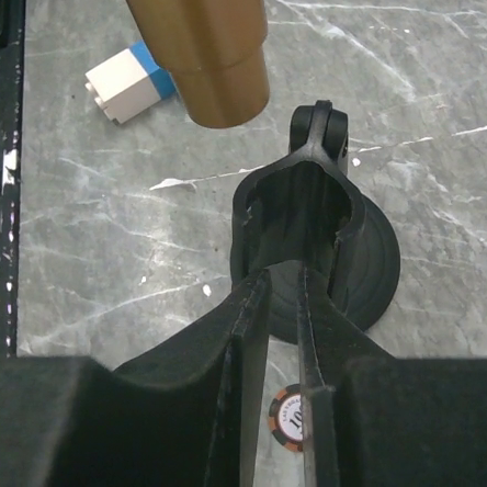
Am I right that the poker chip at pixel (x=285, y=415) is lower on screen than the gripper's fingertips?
Yes.
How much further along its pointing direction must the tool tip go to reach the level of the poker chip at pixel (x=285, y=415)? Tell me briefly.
Something like 17 millimeters.
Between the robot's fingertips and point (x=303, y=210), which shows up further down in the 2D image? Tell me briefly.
The robot's fingertips are further down in the 2D image.
